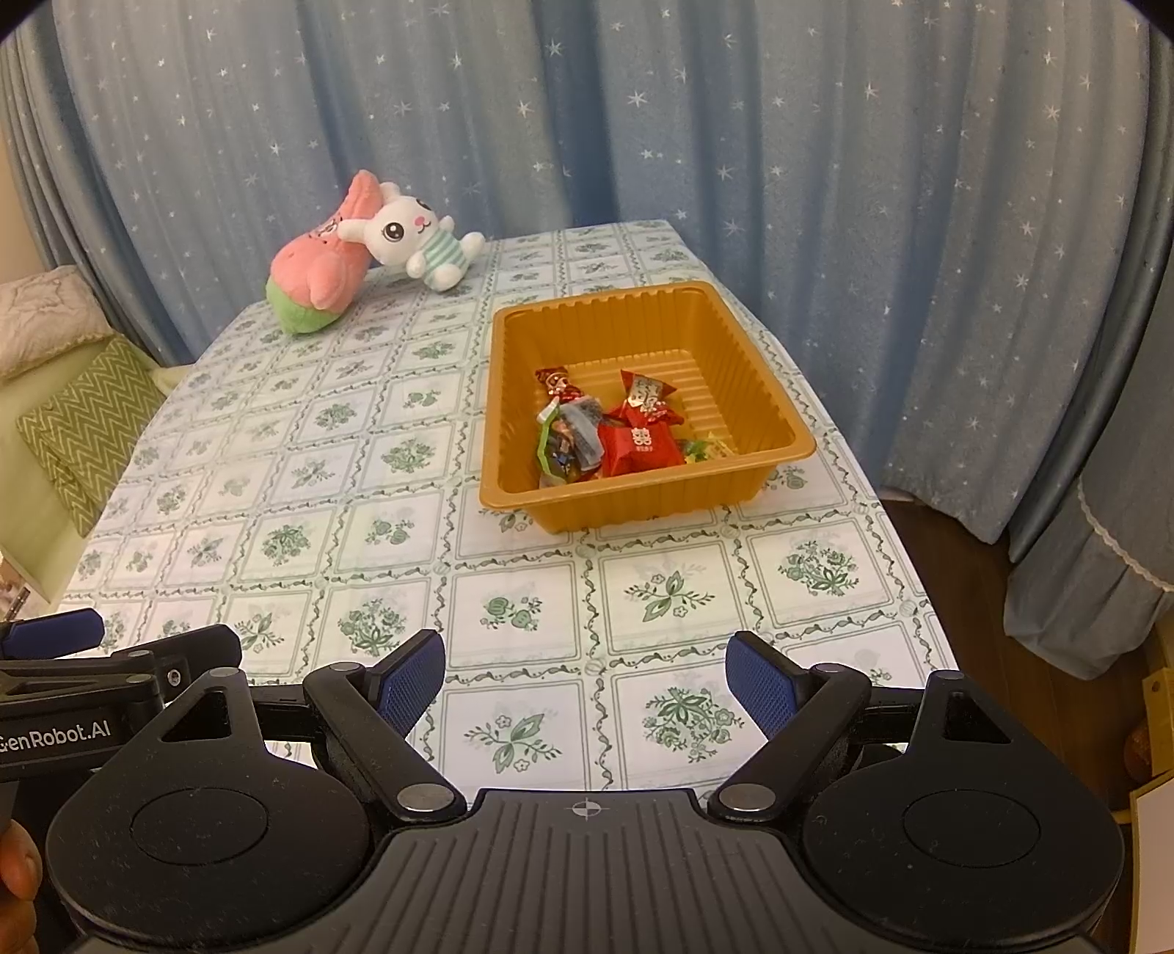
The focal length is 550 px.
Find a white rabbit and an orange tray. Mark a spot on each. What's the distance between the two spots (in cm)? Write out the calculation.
White rabbit: at (415, 243), depth ≈ 65.6 cm
Orange tray: at (764, 368), depth ≈ 39.1 cm
Gap in the image plane ≈ 44.2 cm
Depth gap = 65.6 − 39.1 = 26.5 cm
Total distance = √(gap in the image plane² + depth gap²) = √(44.2² + 26.5²) = 51.5 cm
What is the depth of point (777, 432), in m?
0.362
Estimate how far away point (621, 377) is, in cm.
51.2
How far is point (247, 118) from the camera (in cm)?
74.5
